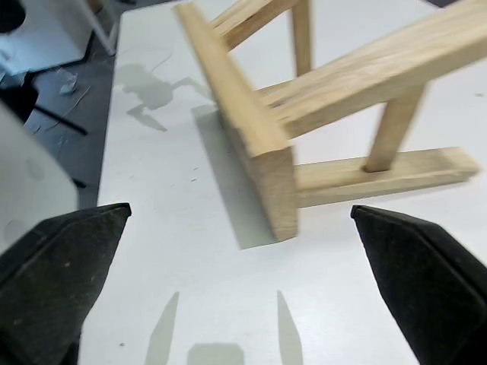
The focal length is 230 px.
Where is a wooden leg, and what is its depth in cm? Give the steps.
Pixel: (399, 110)
Endpoints: (380, 122), (405, 132)
Span in pixels = √((405 - 380)² + (132 - 122)²) = 27 px
Physical span ≈ 2.2 cm
Depth = focal length · physical span / span in pixels = 230 · 2.2 / 27 = 18.7 cm
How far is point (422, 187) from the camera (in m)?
0.229
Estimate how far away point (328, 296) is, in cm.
18.6
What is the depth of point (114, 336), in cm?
18.8
